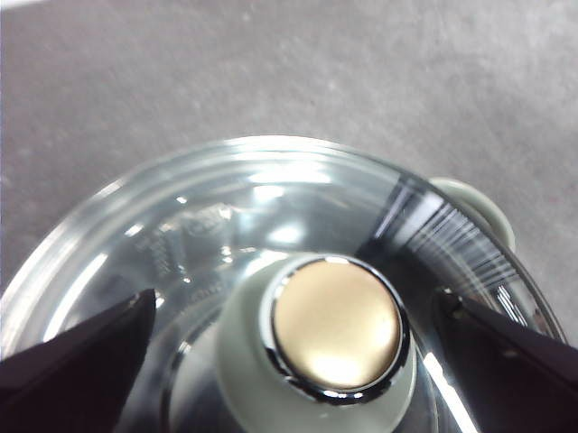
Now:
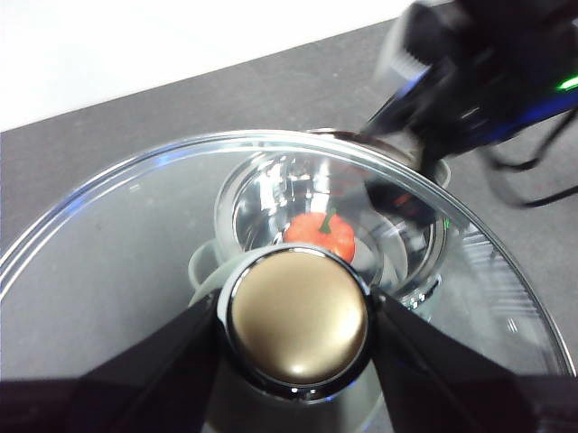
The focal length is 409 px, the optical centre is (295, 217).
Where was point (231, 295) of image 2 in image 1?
moved
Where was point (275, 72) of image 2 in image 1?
[146, 8]
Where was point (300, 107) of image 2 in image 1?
[194, 71]
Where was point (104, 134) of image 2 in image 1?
out of view
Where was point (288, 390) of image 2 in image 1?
moved
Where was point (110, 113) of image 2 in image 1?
out of view
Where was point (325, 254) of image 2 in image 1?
moved
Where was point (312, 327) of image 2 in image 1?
moved
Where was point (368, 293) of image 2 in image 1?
on the gripper
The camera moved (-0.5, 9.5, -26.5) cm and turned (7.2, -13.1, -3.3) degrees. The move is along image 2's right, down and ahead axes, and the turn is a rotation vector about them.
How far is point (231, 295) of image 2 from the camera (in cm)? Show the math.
Same point in image 1: it moved, so can't triangulate
Estimated depth ≈ 11.3 cm
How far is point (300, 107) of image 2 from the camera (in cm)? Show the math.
Same point in image 1: (194, 71)
Lens distortion: small
Corrected for the turn = (194, 71) rotated by (-7.2, 13.1, 3.3) degrees = (298, 127)
Disparity in y = 127 − 107 = 20 px
Pixels from centre = 127 − 217 = -90 px
Depth = (focal length × move down − pixels from centre × move ahead) ÷ disparity = (409 × 9.5 − (-90) × (-26.5)) ÷ 20 = (3885.5 − 2385) ÷ 20 = 1500.5 ÷ 20 = 75.0 cm
